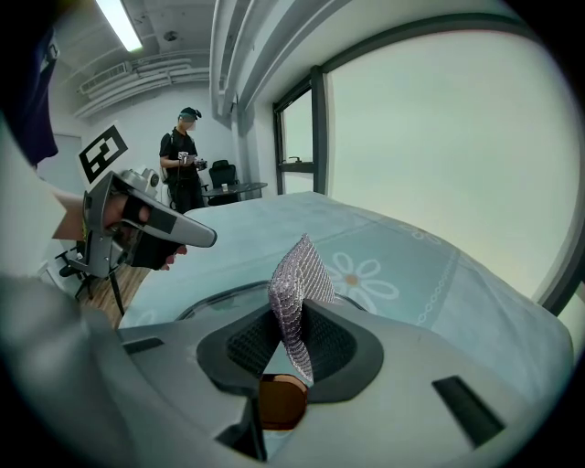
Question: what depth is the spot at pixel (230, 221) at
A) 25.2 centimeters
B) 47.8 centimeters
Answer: B

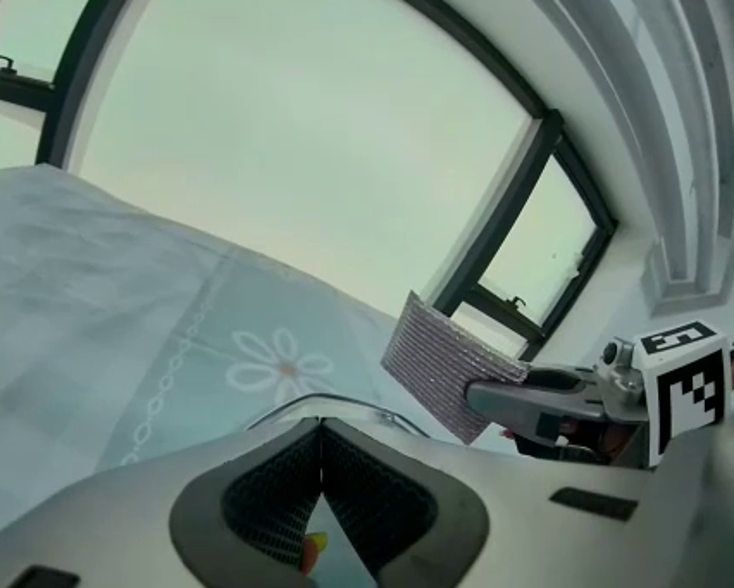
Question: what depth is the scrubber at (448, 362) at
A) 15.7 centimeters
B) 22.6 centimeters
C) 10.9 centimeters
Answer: B

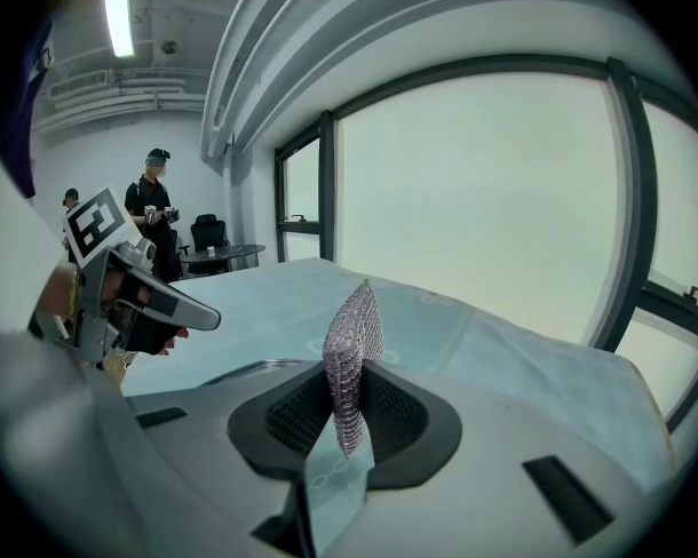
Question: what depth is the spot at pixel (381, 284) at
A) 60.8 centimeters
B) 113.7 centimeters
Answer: A

